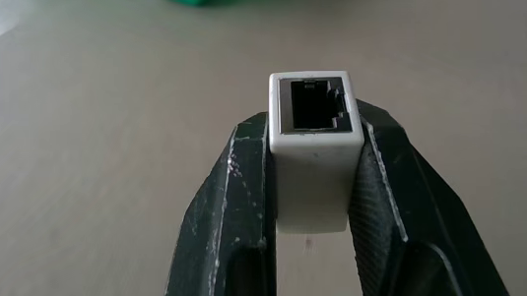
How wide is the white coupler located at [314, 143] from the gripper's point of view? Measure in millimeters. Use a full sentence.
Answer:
Edge to edge, the white coupler located at [314, 143] spans 17 millimeters.
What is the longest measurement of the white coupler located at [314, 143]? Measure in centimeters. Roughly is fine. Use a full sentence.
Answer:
Based on the photo, the length of the white coupler located at [314, 143] is estimated at 4 centimeters.
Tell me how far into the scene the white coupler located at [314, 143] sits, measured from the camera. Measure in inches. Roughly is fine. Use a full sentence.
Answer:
From where the picture was taken, the white coupler located at [314, 143] is about 3 inches away.
